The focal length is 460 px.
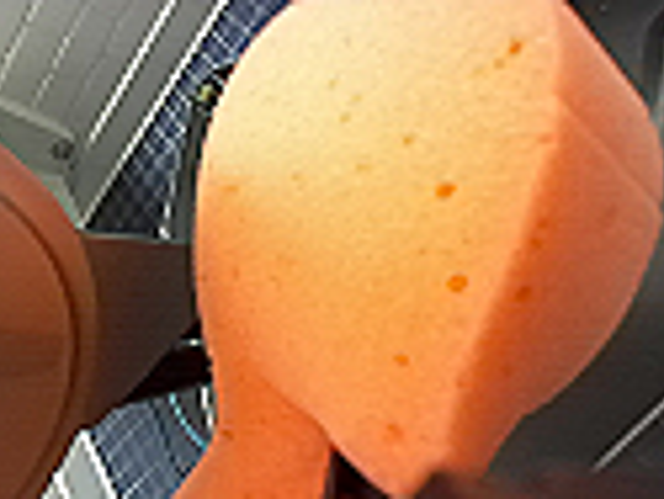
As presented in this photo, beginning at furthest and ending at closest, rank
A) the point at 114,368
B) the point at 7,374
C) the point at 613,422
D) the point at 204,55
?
1. the point at 204,55
2. the point at 613,422
3. the point at 114,368
4. the point at 7,374

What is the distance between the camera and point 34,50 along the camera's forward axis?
94.0 cm

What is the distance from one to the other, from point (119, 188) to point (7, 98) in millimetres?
305

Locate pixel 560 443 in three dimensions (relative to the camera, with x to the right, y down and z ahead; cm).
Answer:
(18.9, 16.2, 39.9)

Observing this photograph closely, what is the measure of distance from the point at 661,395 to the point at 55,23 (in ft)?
3.867

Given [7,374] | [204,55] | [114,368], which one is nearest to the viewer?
[7,374]

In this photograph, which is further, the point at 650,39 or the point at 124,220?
the point at 124,220

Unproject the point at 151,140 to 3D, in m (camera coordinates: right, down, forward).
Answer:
(-0.439, -0.265, 1.097)

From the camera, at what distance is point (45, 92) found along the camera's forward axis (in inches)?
39.31

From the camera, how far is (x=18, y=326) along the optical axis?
11.3 cm

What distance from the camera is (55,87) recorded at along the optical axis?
1.006 metres

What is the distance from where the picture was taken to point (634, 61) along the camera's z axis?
443 mm

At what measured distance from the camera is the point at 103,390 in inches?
6.86

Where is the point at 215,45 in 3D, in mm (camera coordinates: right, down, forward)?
(-261, -456, 1018)

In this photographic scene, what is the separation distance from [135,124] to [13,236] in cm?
113.2

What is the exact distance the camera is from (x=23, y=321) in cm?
11.5

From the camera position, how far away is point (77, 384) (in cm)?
13.1

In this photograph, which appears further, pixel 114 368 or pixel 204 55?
pixel 204 55

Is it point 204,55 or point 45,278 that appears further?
point 204,55

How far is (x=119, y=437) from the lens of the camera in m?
1.094

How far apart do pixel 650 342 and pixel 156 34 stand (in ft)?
3.779

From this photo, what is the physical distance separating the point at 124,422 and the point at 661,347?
3.563ft
